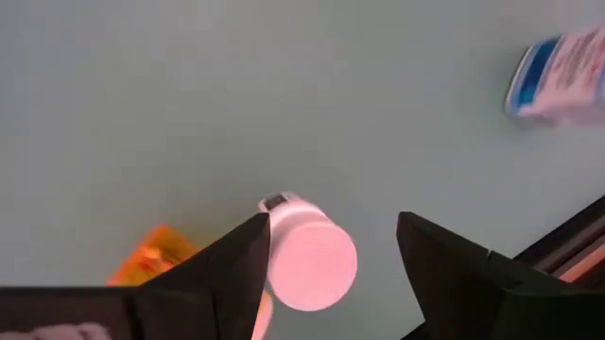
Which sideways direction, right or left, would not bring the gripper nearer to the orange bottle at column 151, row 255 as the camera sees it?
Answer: right
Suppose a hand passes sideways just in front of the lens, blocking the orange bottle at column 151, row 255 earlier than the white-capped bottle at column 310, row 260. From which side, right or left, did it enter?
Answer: left
